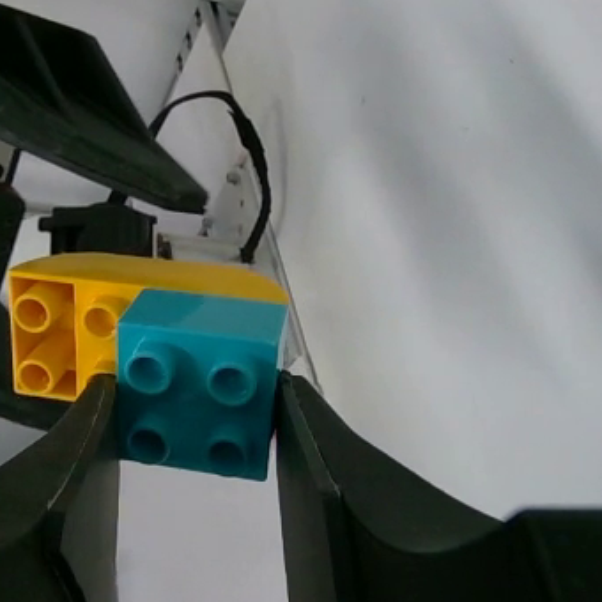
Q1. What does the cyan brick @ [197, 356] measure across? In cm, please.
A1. about 3.0 centimeters

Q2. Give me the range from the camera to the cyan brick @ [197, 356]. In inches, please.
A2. about 5.1 inches

